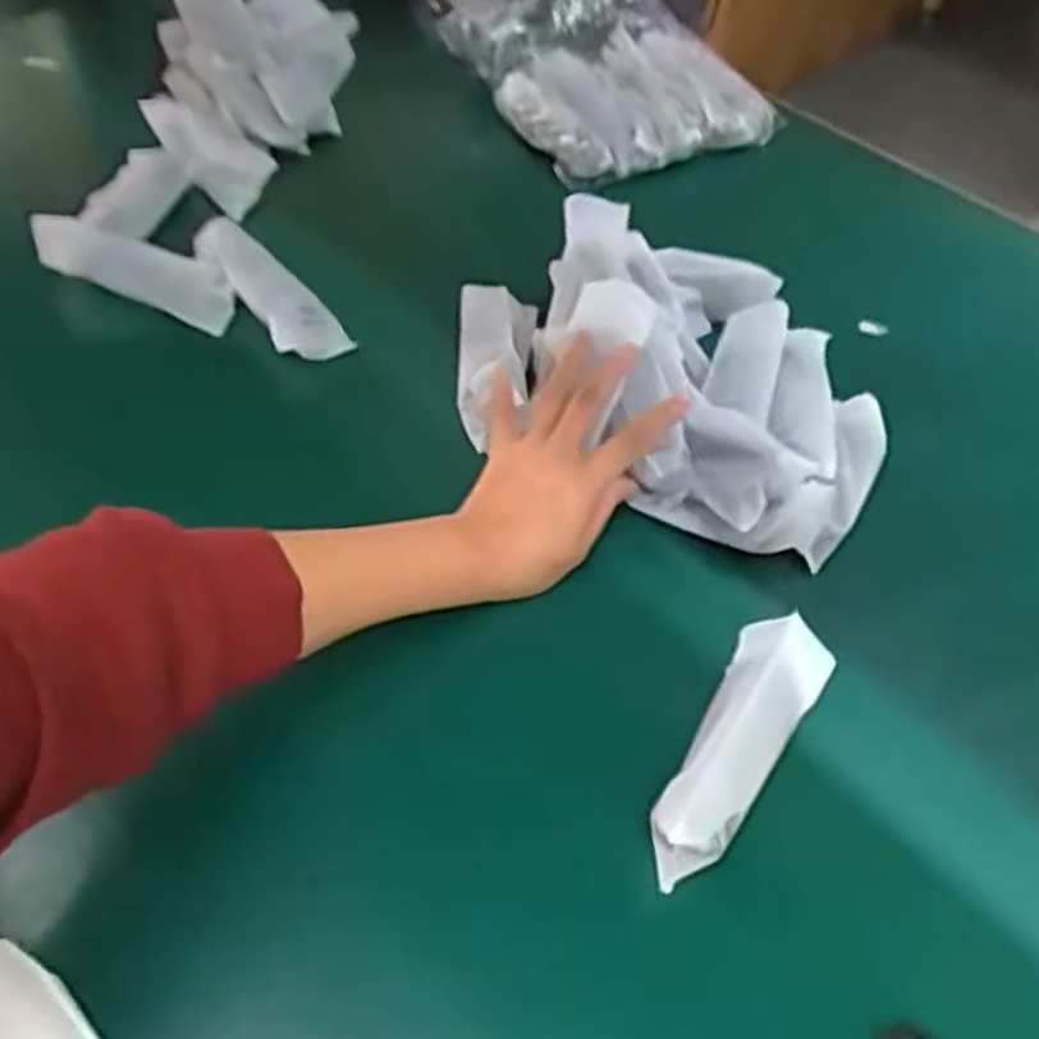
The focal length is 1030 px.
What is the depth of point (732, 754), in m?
0.497
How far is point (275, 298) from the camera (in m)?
0.740
